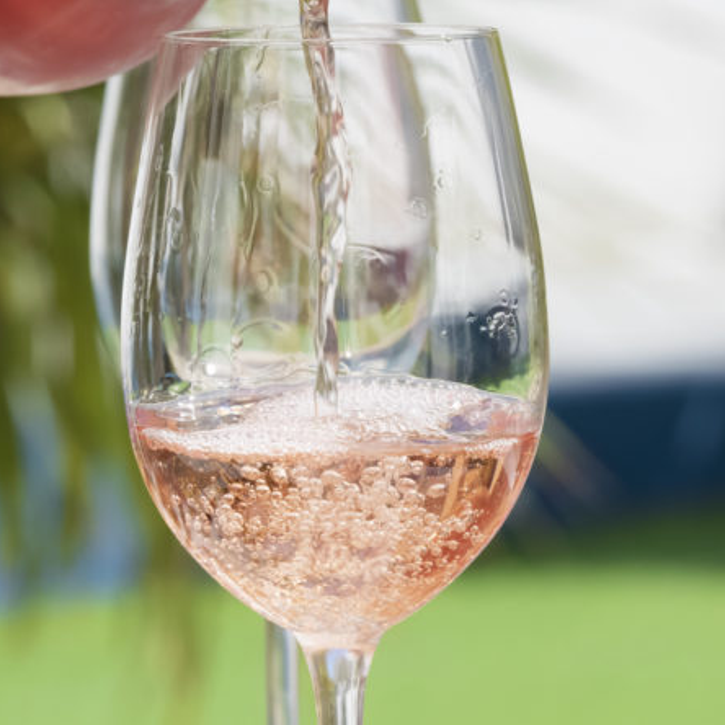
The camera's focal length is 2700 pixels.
### What is the depth value of the glass rim @ (337, 36) (cm)?
From where the picture was taken, the glass rim @ (337, 36) is about 51 cm away.

### Can u tell how long the glass rim @ (337, 36) is
Use cm.
In real life, the glass rim @ (337, 36) is about 6 cm long.

